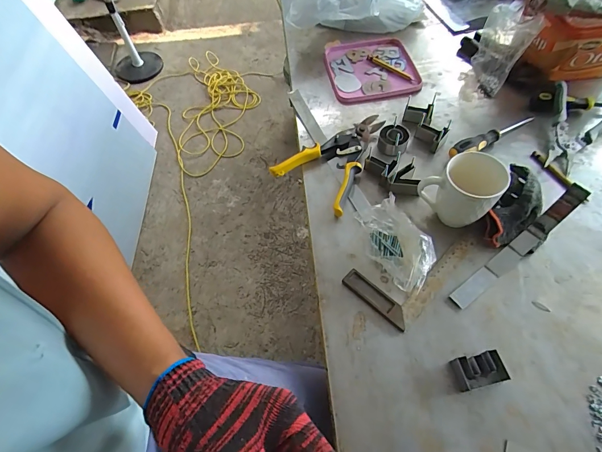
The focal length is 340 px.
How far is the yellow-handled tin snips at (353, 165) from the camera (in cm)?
63.7
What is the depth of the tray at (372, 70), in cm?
76.8
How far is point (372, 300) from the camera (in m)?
0.496
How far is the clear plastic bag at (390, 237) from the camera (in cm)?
51.4
